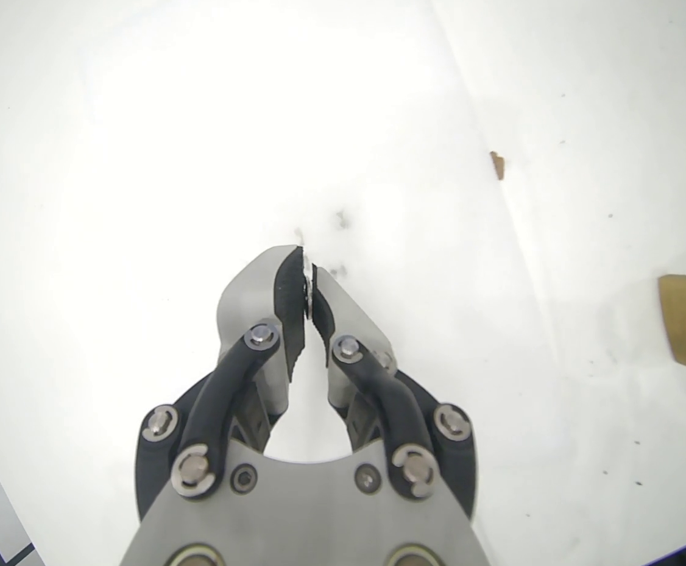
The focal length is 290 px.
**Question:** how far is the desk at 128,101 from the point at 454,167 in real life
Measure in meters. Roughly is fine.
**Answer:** 0.19 meters.

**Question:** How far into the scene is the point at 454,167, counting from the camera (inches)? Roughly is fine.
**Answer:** 6 inches.

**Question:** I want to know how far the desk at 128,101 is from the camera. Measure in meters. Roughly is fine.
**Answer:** 0.16 meters.

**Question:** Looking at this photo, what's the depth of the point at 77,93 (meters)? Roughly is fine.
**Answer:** 0.16 meters.

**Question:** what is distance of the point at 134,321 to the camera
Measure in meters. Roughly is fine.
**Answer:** 0.17 meters.

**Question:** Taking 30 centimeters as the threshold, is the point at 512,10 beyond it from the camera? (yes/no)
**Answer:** No.

